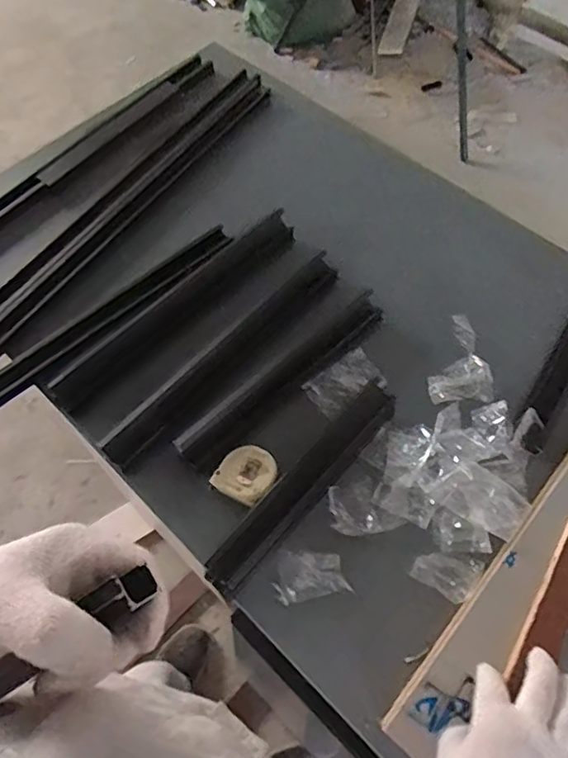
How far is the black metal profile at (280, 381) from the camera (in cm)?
71.7
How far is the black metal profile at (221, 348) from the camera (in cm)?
71.6
